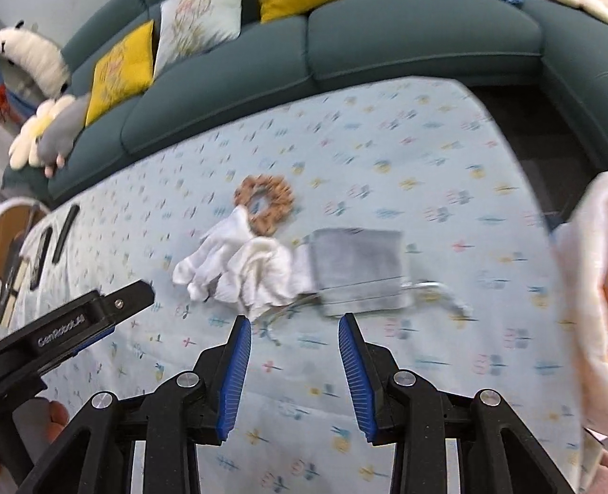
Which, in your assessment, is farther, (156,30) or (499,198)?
(156,30)

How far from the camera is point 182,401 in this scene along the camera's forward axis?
6.8 cm

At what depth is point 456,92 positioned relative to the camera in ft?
1.023

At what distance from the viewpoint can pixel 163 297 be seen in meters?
0.311

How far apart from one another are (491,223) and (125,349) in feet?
1.365

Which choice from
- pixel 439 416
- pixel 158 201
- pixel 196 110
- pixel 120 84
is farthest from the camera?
pixel 120 84

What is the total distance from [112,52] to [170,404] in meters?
1.580

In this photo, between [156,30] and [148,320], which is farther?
[156,30]

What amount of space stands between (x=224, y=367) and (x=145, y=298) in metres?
0.119

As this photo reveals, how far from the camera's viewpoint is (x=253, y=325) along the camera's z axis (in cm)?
25.7

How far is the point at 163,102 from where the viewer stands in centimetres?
80.0

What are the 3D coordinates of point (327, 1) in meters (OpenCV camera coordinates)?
(0.091, -0.848, 0.750)

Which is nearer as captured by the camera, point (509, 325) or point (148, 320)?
point (509, 325)

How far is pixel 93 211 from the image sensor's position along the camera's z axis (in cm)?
49.2

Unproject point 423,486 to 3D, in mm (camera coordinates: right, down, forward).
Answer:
(25, 49, 42)

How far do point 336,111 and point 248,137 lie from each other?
13.2 centimetres

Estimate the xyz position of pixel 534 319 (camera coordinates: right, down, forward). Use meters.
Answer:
(0.182, 0.056, 0.172)

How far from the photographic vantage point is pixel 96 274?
0.386 meters

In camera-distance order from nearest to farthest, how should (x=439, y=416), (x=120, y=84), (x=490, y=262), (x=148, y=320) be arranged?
(x=439, y=416)
(x=490, y=262)
(x=148, y=320)
(x=120, y=84)

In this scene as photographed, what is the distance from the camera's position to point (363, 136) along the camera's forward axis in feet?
1.062

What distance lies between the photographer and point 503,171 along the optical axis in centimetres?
23.9

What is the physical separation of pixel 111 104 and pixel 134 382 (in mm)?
1234
